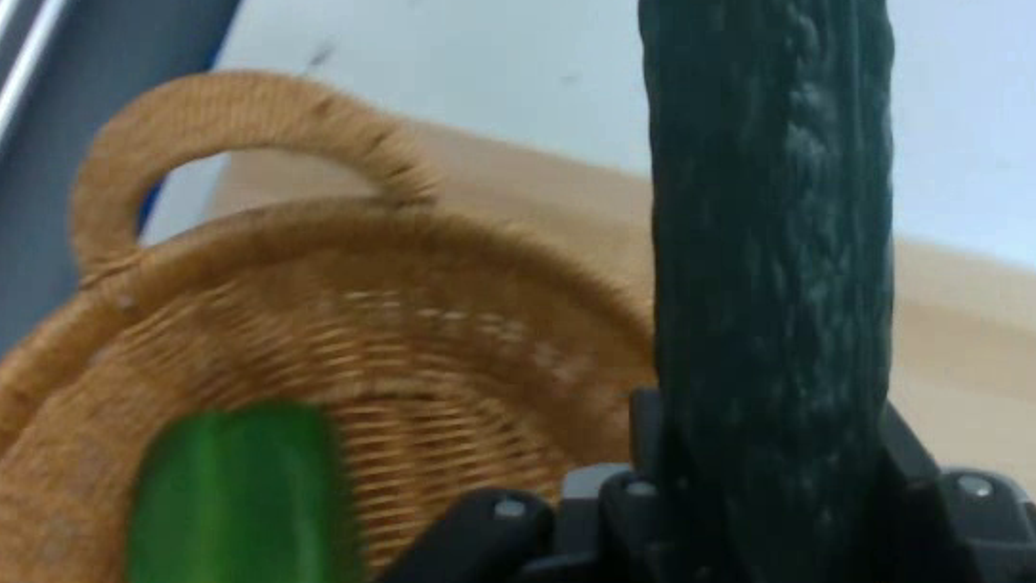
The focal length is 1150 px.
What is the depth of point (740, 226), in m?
0.14
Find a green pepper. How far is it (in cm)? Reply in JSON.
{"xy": [234, 539], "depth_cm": 33.7}
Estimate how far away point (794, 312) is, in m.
0.14
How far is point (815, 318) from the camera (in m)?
0.14
